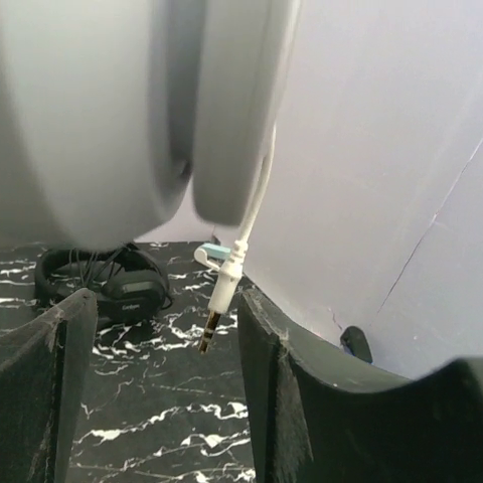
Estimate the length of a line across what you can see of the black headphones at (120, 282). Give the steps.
True span ≈ 17.7 cm
Endpoints: (35, 290), (168, 279)
Apparent span = √((168 − 35)² + (290 − 279)²) = 133 px
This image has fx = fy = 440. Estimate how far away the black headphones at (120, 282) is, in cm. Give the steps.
Depth = focal length × true span ÷ apparent span = 440 × 17.7 ÷ 133 = 58.6 cm
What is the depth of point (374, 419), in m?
0.047
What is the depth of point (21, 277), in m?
0.621
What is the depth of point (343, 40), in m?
0.654
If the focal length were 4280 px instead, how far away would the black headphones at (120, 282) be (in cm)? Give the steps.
Depth = focal length × true span ÷ apparent span = 4280 × 17.7 ÷ 133 = 569.6 cm
